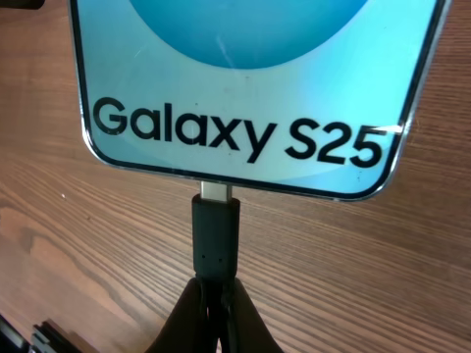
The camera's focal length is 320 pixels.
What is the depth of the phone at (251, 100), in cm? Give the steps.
Actual size ≈ 7.0 cm
Endpoints: (80, 100), (417, 100)
Size in pixels = 417 - 80 = 337 px
Distance = focal length · actual size / size in pixels = 320 · 7.0 / 337 = 6.6 cm
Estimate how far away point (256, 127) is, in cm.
6.6
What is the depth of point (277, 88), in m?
0.062
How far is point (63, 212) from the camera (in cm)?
46.4
